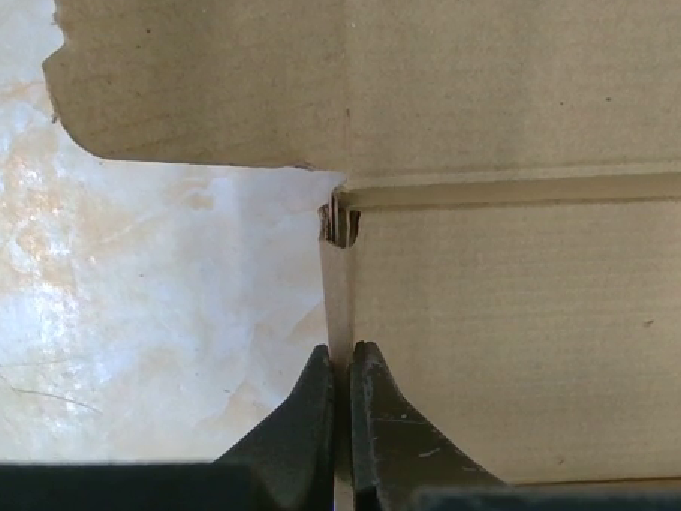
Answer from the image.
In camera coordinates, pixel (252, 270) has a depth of 7 inches.
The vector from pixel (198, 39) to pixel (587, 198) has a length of 4 inches.
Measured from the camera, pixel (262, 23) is 5 inches away.
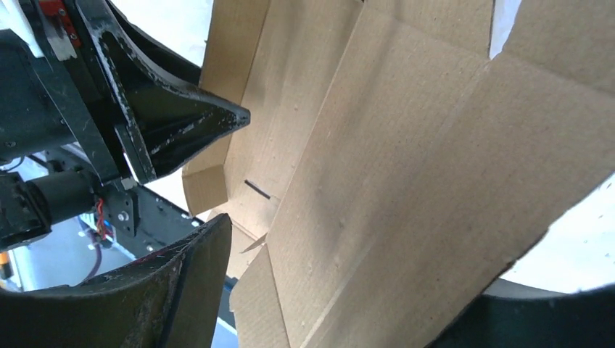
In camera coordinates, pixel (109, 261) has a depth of 19 inches.
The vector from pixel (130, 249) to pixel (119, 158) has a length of 13 inches.
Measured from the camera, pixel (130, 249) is 17 inches away.
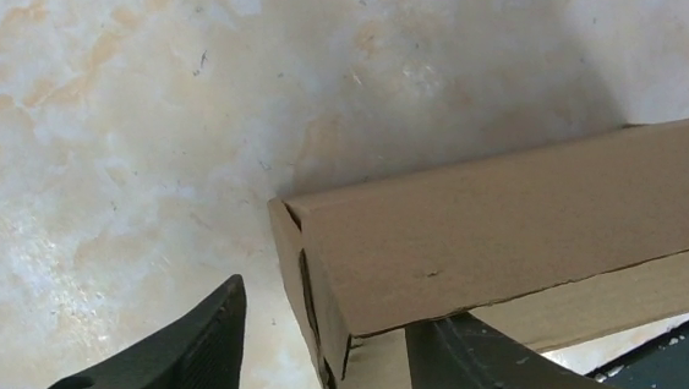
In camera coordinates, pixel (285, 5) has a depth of 9 inches.
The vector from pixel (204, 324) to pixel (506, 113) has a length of 8 inches.
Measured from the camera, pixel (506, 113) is 10 inches away.
